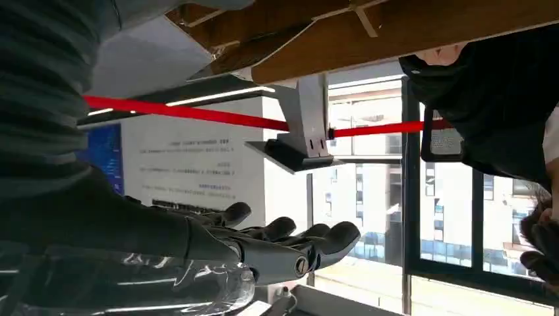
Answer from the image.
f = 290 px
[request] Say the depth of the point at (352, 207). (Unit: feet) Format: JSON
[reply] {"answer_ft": 12.7}
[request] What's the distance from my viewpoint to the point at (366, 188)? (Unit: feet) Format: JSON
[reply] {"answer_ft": 12.2}
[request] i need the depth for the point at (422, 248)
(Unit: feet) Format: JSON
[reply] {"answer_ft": 10.6}
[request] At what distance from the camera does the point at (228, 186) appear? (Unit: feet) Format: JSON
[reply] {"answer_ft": 11.9}
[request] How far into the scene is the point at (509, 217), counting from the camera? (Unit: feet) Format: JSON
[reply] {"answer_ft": 9.1}
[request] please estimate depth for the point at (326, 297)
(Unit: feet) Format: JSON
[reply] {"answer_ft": 11.6}
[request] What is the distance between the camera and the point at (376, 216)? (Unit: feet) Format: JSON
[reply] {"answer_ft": 12.0}
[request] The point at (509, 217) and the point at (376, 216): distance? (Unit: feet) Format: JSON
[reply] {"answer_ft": 4.5}
